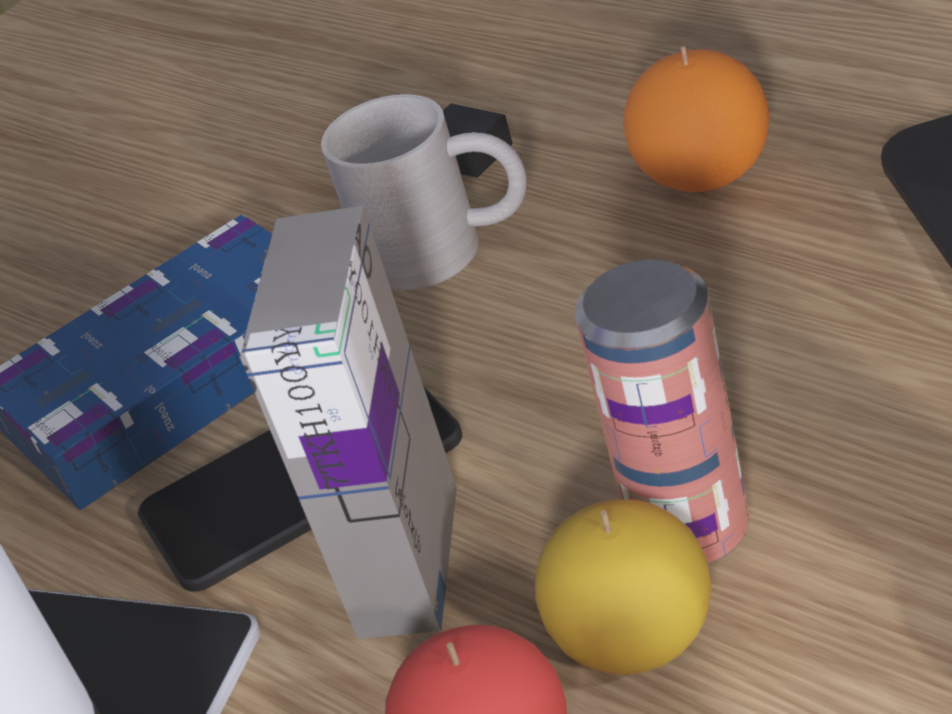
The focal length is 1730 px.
[request] Tell me the distance from the viewpoint to the box at <352, 420>. (in centimetres) Return JSON.
[reply] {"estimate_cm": 67.0}
[request] How far does the camera sit from the can at <665, 397> in centimetres? Return JSON.
[reply] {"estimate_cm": 67.6}
[request] What distance is there between the box at <352, 420> and the spot at <550, 700> in centimetres? Return JSON.
[reply] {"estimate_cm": 13.1}
[request] Roughly how far is the can at <665, 397> from the mug at <415, 185> in the actual scene in centimetres? Return JSON.
[reply] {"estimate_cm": 27.1}
[request] Which has more distance from the camera: the mug at <415, 185> or the spot at <98, 693>? Return JSON.
[reply] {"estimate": "mug at <415, 185>"}
